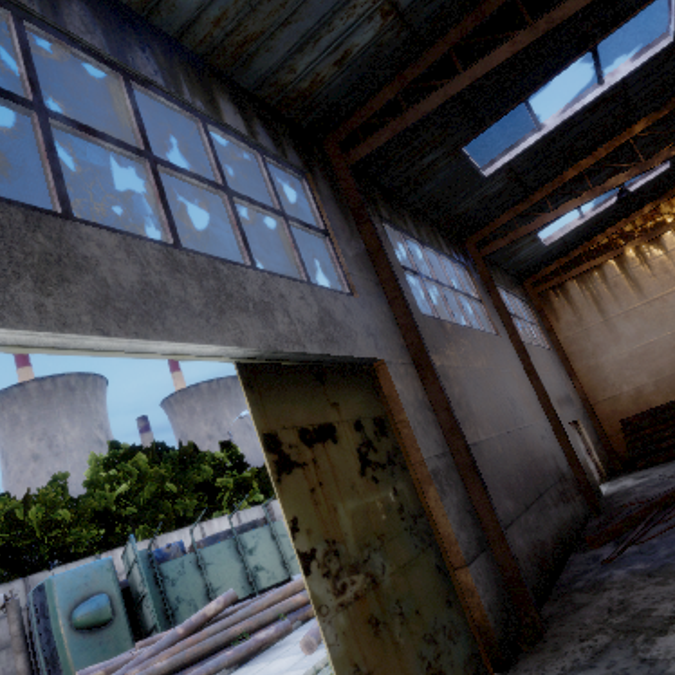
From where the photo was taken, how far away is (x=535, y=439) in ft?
42.5

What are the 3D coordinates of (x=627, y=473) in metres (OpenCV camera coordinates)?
(9.66, 4.57, 19.68)

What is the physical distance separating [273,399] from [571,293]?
19990 mm

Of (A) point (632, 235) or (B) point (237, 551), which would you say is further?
(A) point (632, 235)

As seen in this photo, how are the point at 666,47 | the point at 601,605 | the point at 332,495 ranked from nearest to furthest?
the point at 332,495, the point at 601,605, the point at 666,47

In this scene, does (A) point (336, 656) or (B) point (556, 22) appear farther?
(B) point (556, 22)

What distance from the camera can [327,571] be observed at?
505 centimetres

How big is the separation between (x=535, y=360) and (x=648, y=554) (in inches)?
349

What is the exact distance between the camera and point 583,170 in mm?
15223

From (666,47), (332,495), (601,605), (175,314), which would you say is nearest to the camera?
(175,314)

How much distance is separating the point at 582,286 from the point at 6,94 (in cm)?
2203

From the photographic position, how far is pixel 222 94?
7.10m

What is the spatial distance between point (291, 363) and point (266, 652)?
972 cm

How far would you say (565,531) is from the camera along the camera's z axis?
11613 millimetres

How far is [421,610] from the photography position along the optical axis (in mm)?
6080

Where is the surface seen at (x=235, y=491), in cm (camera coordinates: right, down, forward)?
(-603, 907, 3375)

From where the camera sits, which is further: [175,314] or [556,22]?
[556,22]

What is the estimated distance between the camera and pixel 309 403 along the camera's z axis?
603 cm

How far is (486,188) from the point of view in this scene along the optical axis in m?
14.1

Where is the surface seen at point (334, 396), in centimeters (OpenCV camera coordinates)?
(-4, 67, 656)

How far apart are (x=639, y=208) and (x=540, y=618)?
1845 cm

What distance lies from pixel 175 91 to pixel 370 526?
5032mm

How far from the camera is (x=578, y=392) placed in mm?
22339
